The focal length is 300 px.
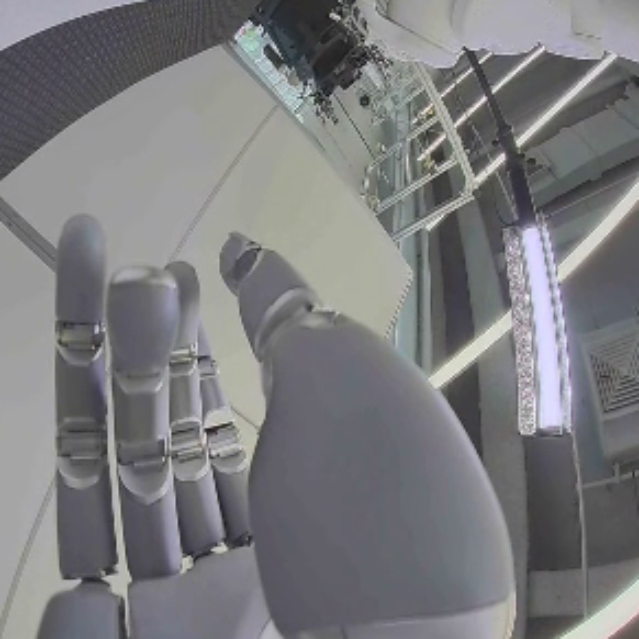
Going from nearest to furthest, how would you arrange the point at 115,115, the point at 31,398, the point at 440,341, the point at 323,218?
1. the point at 31,398
2. the point at 115,115
3. the point at 323,218
4. the point at 440,341

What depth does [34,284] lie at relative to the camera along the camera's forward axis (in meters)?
0.666

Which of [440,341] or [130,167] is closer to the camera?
[130,167]

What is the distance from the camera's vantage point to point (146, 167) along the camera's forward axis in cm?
90.6

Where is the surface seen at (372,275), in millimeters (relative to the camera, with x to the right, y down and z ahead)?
(252, -169, 1412)

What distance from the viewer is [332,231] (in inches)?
51.12

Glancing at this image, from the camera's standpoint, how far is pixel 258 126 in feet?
3.712

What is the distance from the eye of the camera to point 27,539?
532 mm

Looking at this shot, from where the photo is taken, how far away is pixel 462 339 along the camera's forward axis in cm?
224.4

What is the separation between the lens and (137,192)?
0.892 meters

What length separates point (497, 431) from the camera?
1722mm

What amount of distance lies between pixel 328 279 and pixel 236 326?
43.9 centimetres

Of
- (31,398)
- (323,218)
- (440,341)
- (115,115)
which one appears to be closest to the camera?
(31,398)

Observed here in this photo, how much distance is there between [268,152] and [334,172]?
30.6 centimetres

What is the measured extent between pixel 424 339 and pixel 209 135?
73.63 inches

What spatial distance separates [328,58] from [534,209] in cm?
145.6

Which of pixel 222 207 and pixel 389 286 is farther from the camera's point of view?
pixel 389 286

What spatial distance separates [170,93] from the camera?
0.945 metres

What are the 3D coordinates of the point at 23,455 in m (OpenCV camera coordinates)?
(-0.927, 0.316, 0.581)

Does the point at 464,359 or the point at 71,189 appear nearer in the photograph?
the point at 71,189

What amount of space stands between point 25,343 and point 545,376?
137.6 centimetres

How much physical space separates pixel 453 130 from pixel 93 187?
150.5 cm

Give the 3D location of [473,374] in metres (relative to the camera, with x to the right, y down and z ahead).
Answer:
(1.171, 0.302, 2.083)
